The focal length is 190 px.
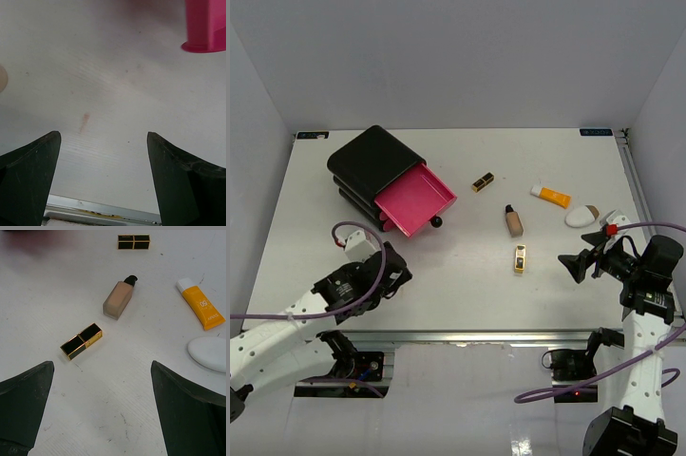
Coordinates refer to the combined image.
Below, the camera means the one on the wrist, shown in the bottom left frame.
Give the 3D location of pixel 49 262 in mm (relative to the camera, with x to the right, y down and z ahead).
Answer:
(-146, -185, 421)

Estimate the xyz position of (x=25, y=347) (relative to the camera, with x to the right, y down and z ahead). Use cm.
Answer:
(-15.8, 0.7, 33.0)

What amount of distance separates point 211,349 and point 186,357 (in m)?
0.041

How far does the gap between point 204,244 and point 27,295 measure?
0.433m

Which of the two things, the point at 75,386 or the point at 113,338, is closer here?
the point at 75,386

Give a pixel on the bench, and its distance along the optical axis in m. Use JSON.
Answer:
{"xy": [15, 300], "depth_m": 0.374}

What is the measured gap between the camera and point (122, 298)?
0.341 meters

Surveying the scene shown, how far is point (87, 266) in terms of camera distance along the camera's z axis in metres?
0.417

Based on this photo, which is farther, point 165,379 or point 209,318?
point 209,318

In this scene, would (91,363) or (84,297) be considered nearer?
(91,363)

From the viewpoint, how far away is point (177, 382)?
0.331 feet

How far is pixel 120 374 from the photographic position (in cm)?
31.0

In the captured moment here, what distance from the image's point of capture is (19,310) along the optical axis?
363 mm

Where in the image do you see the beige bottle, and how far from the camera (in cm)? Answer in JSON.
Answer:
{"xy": [118, 299], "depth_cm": 34.1}

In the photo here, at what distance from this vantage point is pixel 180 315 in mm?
362

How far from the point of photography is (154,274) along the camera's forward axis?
40.8cm

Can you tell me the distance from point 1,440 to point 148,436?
0.237 meters

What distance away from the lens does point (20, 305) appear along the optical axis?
0.369 meters

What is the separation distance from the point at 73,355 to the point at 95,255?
0.838 ft
